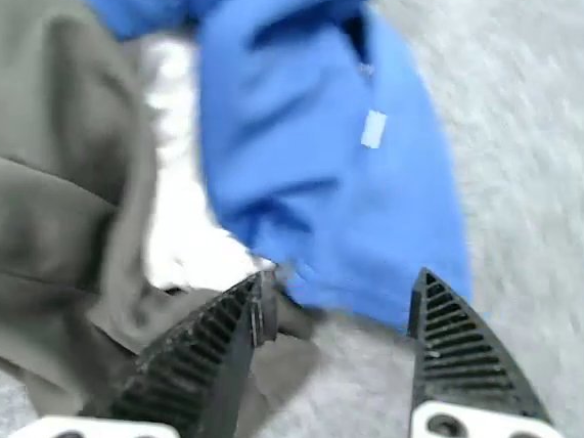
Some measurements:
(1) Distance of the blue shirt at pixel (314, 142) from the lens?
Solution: I'd estimate 21.6 centimetres.
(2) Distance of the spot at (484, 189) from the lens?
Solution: I'd estimate 24.2 centimetres.
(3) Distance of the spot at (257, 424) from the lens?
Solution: I'd estimate 22.0 centimetres.
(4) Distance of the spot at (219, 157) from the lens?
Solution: I'd estimate 21.3 centimetres.
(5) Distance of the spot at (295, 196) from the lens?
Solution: I'd estimate 21.4 centimetres.
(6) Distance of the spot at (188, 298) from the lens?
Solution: I'd estimate 21.7 centimetres.
